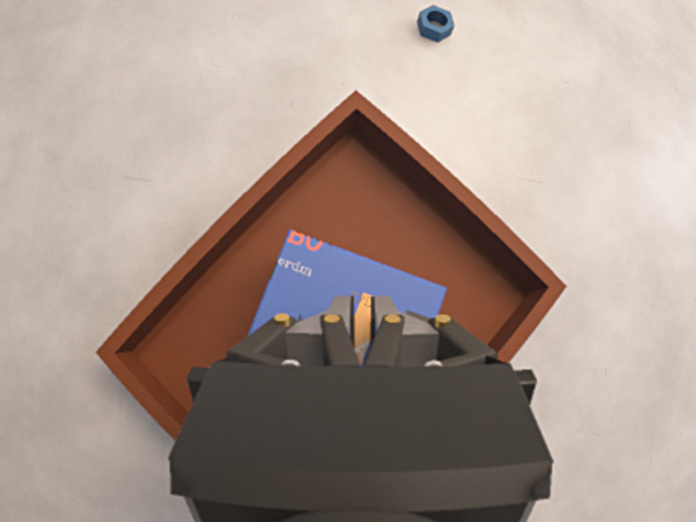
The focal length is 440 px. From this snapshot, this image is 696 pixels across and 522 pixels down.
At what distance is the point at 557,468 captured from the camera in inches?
8.00

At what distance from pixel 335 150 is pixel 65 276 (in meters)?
0.16

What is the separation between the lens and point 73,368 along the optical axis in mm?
197

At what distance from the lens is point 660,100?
0.791 ft

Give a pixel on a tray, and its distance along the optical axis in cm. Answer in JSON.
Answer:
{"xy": [353, 209], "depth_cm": 21.4}

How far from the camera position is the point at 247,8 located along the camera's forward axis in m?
0.23

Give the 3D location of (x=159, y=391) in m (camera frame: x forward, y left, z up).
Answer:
(0.187, 0.088, -0.061)

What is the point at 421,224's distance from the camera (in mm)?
215

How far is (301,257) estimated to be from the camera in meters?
0.16

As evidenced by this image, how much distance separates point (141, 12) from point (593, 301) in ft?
1.06

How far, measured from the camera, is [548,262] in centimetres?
21.9

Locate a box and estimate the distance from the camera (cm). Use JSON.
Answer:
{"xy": [341, 273], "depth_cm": 16.4}

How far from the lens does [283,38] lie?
230 mm

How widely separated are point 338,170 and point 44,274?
0.17m

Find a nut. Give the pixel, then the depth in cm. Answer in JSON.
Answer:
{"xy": [435, 17], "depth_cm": 23.3}

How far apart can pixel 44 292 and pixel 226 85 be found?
0.15 m

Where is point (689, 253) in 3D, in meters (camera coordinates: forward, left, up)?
(0.226, -0.220, 0.003)
